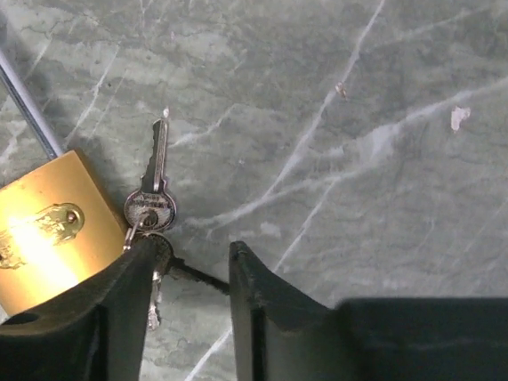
How far across, left or right, is the brass padlock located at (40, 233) from the jaws? Tell me briefly. About 54 millimeters left.
How far does the key located at (150, 202) sit to either side of the jaws? Tell me briefly. From here, 16 millimeters left.
How far forward along the tool axis does the key located at (150, 202) sit relative to the gripper's fingertips? Tell me briefly. Close to 16 millimeters.
